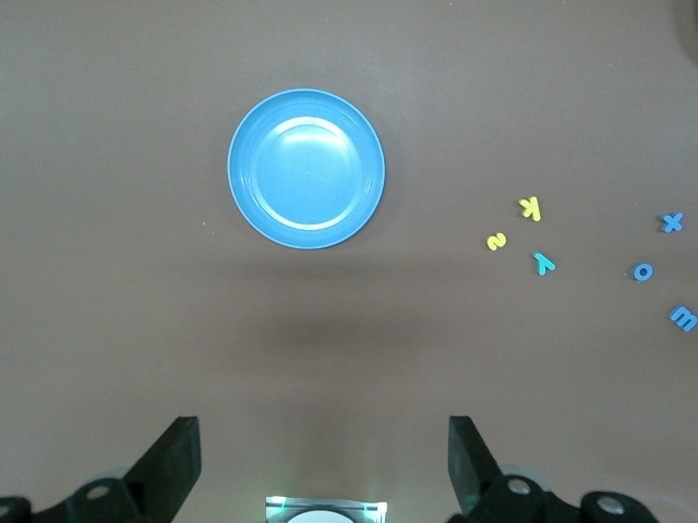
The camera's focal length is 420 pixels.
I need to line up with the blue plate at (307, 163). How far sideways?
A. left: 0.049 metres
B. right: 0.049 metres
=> A
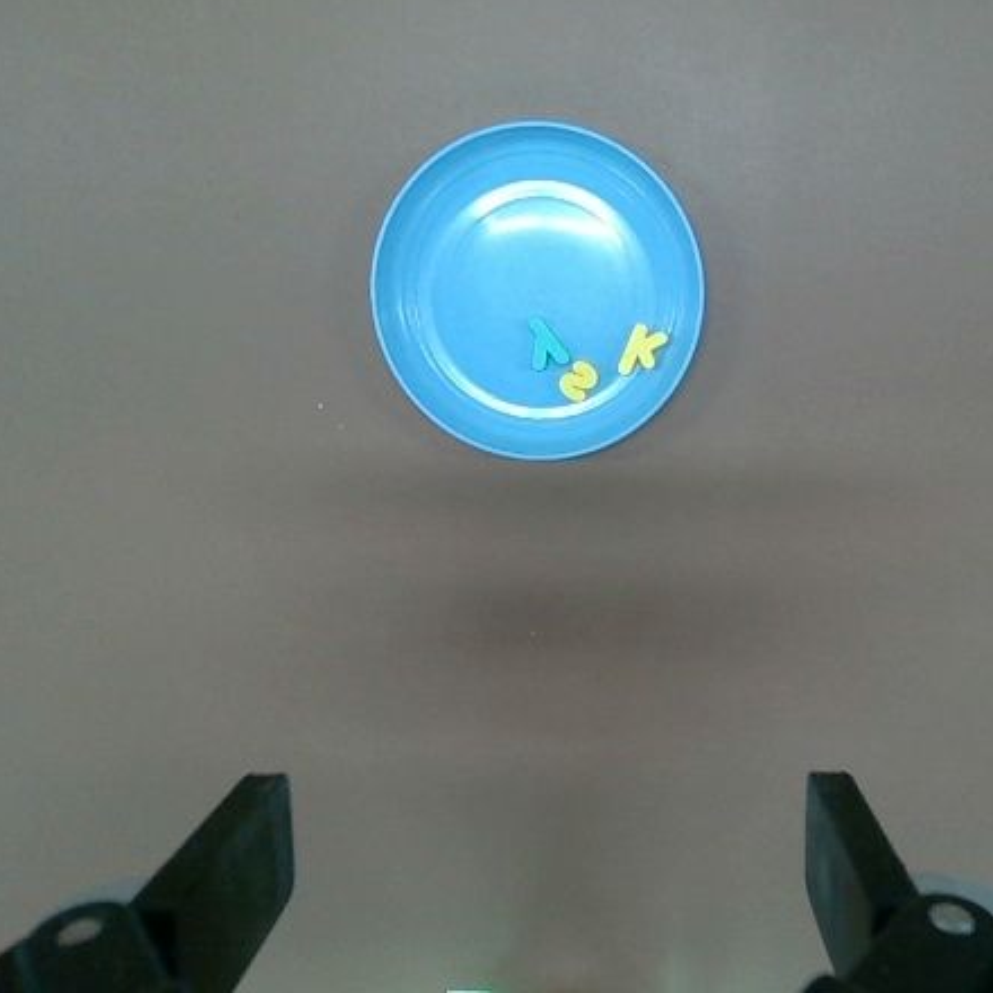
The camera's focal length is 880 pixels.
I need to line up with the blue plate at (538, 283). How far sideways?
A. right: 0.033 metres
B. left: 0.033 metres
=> B
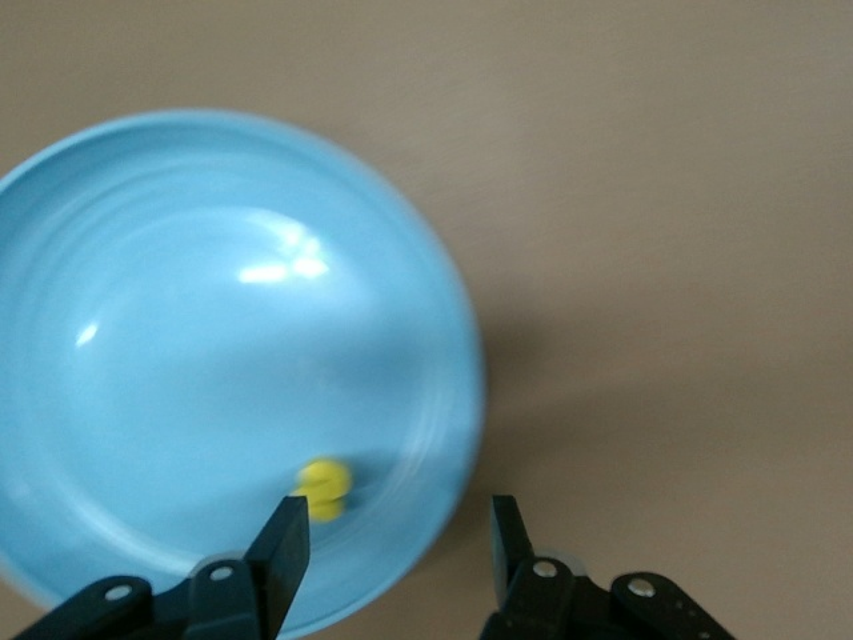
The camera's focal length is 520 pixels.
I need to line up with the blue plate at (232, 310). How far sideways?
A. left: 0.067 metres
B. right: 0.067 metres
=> A
